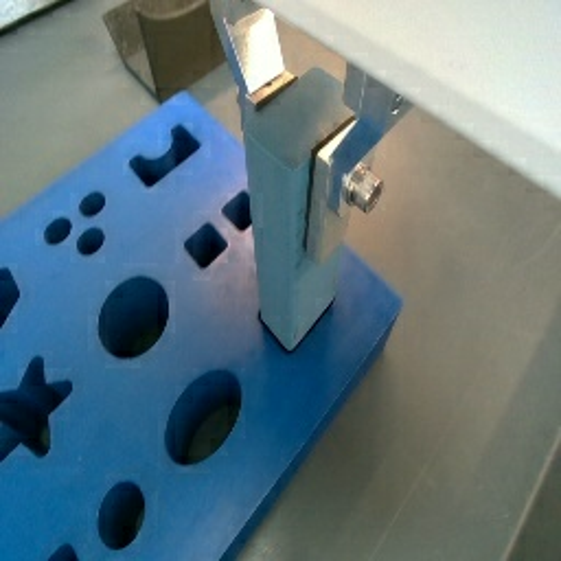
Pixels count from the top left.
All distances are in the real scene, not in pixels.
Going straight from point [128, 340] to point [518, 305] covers 29.3 cm.
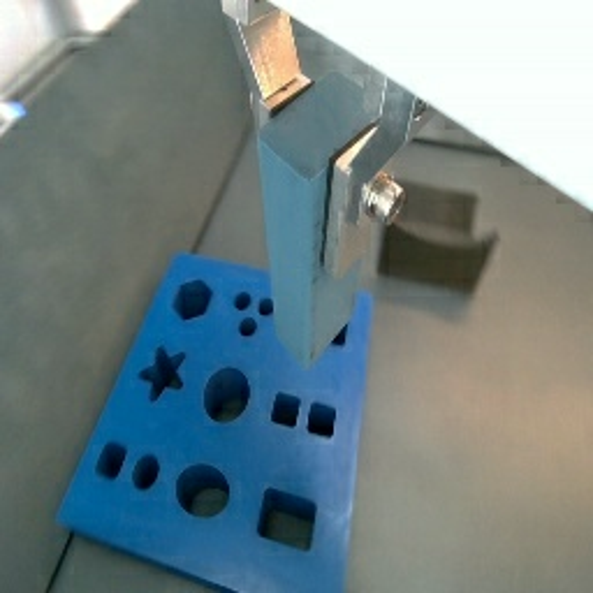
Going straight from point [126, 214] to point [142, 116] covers 10.1 cm.
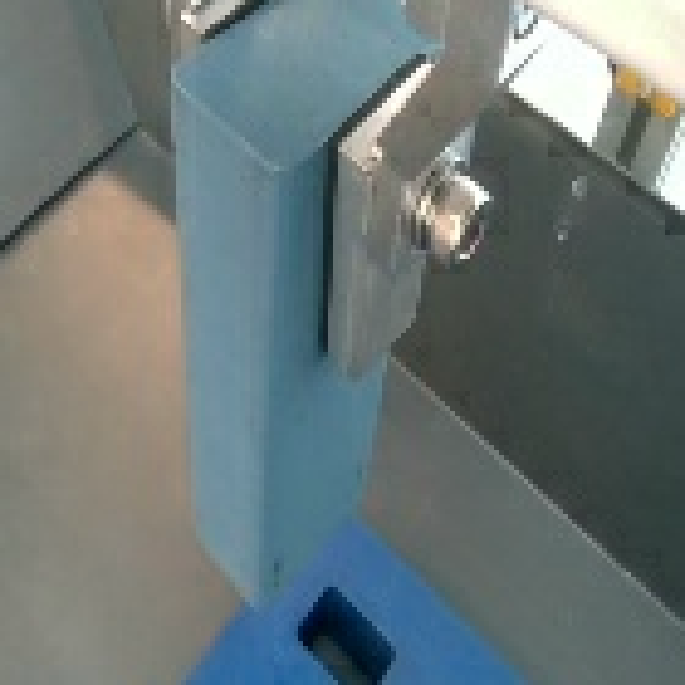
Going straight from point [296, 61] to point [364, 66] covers 1.1 cm.
